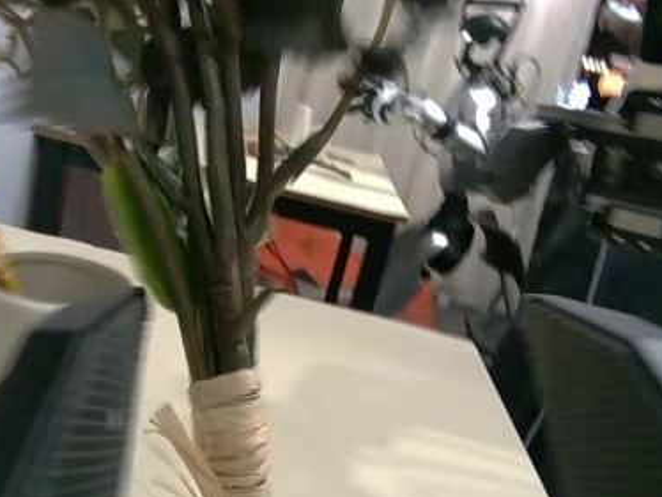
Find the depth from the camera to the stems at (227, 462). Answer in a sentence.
It's roughly 0.139 metres from the lens.
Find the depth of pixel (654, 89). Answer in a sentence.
It's roughly 0.268 metres from the lens.
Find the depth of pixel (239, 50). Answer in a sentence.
It's roughly 0.119 metres from the lens.
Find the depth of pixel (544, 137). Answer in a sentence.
It's roughly 0.286 metres from the lens.
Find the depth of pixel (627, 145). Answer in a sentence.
It's roughly 0.267 metres from the lens.
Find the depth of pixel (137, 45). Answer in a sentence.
It's roughly 0.118 metres from the lens.
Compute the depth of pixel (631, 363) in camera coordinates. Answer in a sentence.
The camera is 0.078 metres from pixel (631, 363).
